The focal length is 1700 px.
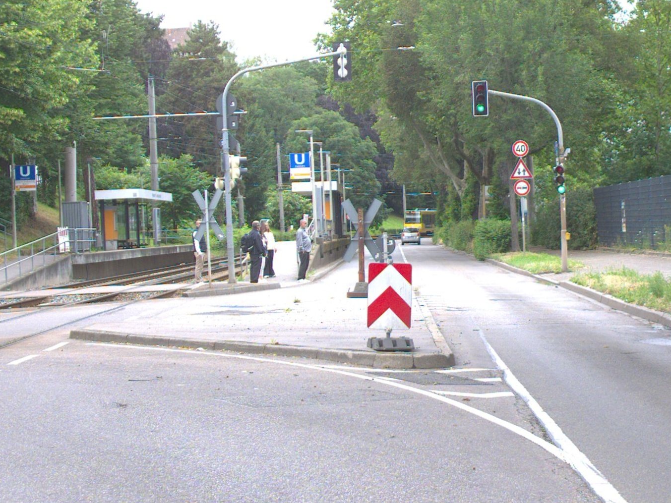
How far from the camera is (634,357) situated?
794 inches

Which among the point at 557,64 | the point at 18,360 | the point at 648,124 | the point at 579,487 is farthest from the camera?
the point at 648,124

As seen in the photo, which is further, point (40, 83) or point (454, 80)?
point (454, 80)

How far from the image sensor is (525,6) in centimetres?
6295

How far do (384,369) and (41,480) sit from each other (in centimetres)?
866

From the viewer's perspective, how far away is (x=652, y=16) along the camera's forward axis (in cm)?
7383

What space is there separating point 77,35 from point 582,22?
65.9 feet

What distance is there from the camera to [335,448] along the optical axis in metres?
12.0

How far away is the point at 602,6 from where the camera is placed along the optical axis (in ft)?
229

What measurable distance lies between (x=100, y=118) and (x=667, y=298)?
4064cm

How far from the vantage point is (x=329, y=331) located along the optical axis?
2319cm

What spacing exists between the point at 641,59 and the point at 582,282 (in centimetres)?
3749

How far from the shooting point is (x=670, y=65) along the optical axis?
78.5 meters

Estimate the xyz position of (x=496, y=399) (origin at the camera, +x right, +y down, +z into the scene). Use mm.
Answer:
(1448, 1319, 15258)

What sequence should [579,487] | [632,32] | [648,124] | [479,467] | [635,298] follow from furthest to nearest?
[648,124], [632,32], [635,298], [479,467], [579,487]

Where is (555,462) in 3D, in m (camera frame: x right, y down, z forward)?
(1.46, 1.39, 11.23)

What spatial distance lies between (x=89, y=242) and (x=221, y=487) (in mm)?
62917

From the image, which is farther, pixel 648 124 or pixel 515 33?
pixel 648 124

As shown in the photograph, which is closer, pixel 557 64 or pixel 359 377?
pixel 359 377

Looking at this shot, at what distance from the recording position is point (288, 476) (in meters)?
10.5

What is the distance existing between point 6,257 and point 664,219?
2246 cm

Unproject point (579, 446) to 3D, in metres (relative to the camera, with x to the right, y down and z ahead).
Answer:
(1.76, 1.40, 12.20)

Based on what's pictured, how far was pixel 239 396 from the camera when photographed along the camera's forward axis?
50.8 ft
